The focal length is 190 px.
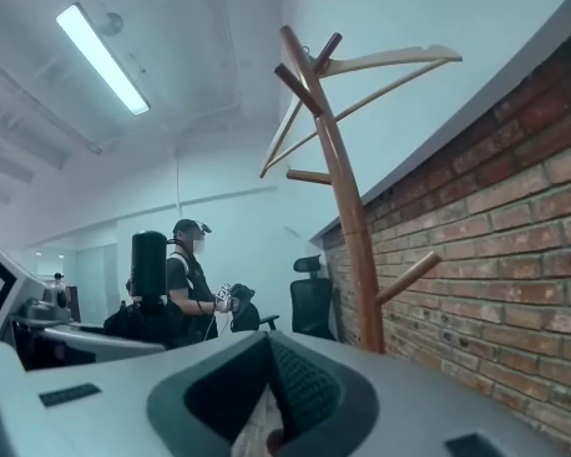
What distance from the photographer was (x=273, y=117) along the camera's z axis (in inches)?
94.03

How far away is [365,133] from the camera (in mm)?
647

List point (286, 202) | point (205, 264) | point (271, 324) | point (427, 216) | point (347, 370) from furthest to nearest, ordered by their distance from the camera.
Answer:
point (286, 202) > point (205, 264) > point (271, 324) > point (427, 216) > point (347, 370)

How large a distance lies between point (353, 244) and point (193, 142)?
269.2 cm

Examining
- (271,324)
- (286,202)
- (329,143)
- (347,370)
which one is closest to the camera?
(347,370)

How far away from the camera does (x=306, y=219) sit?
193.4 centimetres

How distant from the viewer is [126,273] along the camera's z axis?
73.55 inches

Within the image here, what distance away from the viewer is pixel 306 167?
1580 mm

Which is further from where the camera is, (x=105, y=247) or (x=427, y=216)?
(x=105, y=247)

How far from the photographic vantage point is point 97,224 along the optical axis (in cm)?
198.5

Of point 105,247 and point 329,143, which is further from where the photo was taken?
point 105,247

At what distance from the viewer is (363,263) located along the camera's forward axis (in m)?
0.228

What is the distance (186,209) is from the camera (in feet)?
6.816

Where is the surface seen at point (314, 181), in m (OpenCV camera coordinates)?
(0.046, -0.073, 0.287)

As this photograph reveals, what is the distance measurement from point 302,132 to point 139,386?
169.8 centimetres

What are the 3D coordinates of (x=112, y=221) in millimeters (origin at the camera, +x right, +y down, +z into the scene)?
(-2385, -134, 2000)

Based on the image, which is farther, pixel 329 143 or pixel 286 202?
pixel 286 202

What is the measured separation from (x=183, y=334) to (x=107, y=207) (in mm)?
3075

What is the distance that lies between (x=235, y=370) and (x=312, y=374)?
33 millimetres

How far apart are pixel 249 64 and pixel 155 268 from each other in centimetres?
224.2

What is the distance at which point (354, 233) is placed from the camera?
0.776 feet

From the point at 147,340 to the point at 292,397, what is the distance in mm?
121

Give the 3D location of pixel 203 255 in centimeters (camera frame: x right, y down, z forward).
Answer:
(-92.4, 30.9, 199.2)
